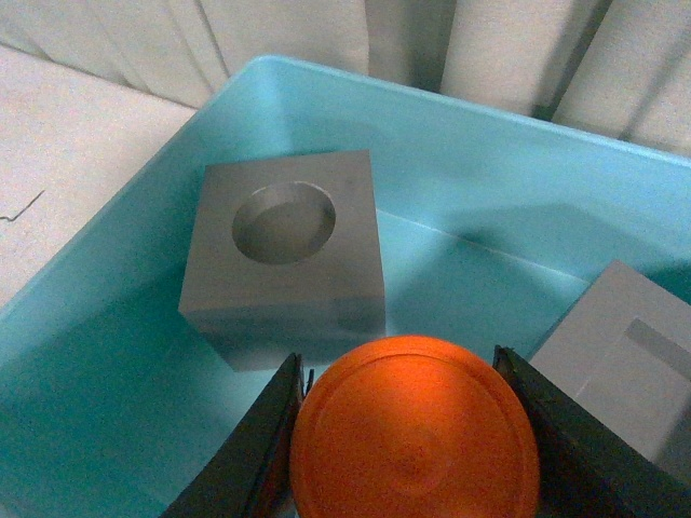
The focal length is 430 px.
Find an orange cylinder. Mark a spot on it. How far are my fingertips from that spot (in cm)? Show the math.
Where the fingertips would meet: pixel (379, 360), depth ≈ 10.0 cm
Orange cylinder: pixel (417, 432), depth ≈ 8.1 cm
Ahead = object depth - fingertip depth = 8.1 - 10.0 = -1.9 cm
Right of the fingertips ≈ 0.6 cm
Down from the fingertips ≈ 0.9 cm
Straight-line distance = √(ahead² + right² + down²) = √((-1.9)² + 0.6² + 0.9²) = 2.2 cm
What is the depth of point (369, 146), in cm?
27.5
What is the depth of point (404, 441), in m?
0.080
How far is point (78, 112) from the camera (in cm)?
40.9
